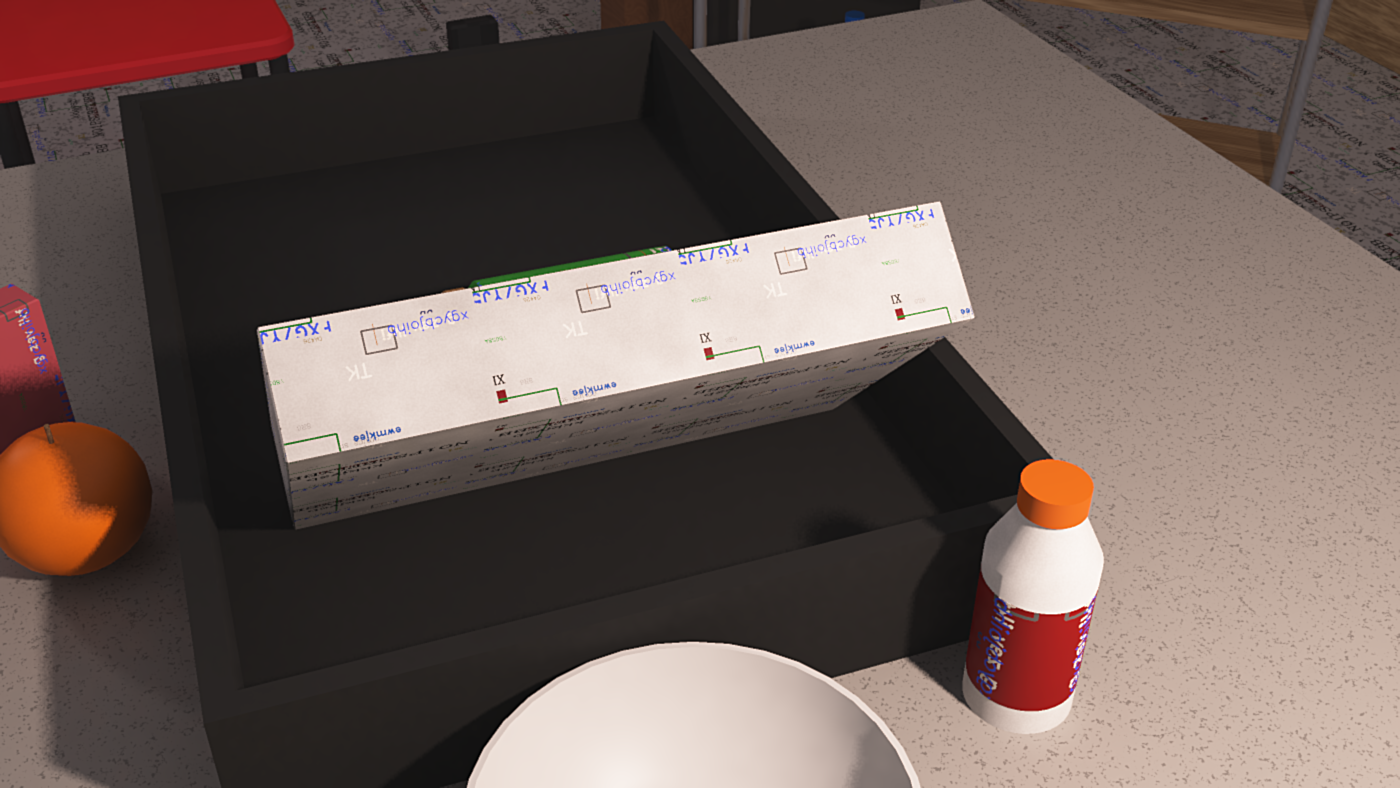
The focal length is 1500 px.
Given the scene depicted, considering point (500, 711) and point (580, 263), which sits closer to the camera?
point (500, 711)

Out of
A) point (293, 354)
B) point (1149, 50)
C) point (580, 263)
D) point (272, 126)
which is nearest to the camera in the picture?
point (293, 354)

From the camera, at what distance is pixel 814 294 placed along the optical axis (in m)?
0.67

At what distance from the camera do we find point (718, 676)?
648mm

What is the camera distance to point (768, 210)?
0.98 m

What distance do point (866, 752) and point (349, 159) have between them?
675 millimetres

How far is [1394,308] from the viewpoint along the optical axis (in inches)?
38.22

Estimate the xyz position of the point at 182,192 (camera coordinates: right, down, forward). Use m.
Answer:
(-0.371, -0.144, 1.077)

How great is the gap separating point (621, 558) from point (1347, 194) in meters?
2.36

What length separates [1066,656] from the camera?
0.66m

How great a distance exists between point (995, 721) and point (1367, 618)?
208 mm

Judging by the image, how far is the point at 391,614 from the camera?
0.74 metres

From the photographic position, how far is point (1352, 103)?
10.004 feet

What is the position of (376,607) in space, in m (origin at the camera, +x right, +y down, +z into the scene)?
(-0.160, 0.105, 0.741)

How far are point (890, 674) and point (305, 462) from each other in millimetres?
290

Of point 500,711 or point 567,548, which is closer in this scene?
point 500,711

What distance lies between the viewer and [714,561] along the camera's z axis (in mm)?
769
